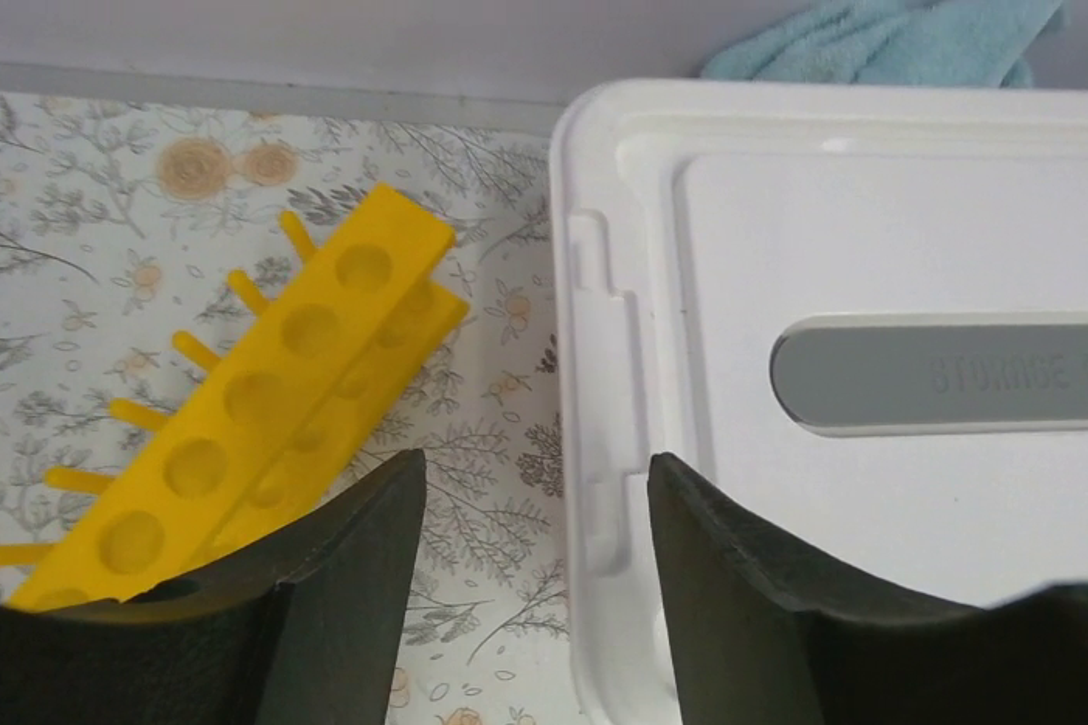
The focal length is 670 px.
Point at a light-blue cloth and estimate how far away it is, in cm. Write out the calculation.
Location: (876, 42)
Opposite edges: (738, 43), (1029, 43)
Size in pixels = 1029 - 738 = 291 px
Actual size ≈ 14.0 cm
Depth = focal length · actual size / size in pixels = 670 · 14.0 / 291 = 32.2 cm
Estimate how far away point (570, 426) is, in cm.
19.1
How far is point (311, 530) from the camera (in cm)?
9.7
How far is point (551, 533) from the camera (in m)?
0.329
